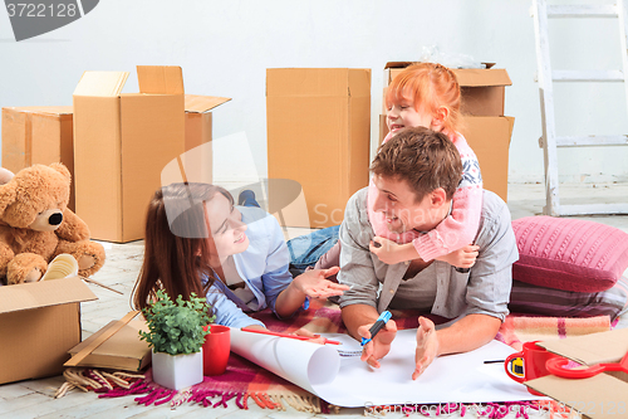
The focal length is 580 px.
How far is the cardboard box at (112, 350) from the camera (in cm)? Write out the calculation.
Edges: (68, 352), (149, 347)
Real size ~ 15.6 cm
Size in the image = sqrt((149 - 68)**2 + (352 - 347)**2) = 81 px
Depth = focal length * real size / size in the image = 580 * 15.6 / 81 = 111.7 cm
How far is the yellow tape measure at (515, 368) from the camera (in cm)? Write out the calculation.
Edges: (518, 356), (518, 377)
Real size ~ 3.8 cm
Size in the image = 377 - 356 = 21 px
Depth = focal length * real size / size in the image = 580 * 3.8 / 21 = 105.0 cm
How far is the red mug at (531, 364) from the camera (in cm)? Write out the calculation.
Edges: (512, 379), (547, 350)
Real size ~ 8.0 cm
Size in the image = sqrt((547 - 512)**2 + (379 - 350)**2) = 45 px
Depth = focal length * real size / size in the image = 580 * 8.0 / 45 = 103.1 cm
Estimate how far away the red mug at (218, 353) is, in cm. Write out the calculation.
Edges: (216, 324), (216, 375)
Real size ~ 9.8 cm
Size in the image = 375 - 324 = 51 px
Depth = focal length * real size / size in the image = 580 * 9.8 / 51 = 111.5 cm
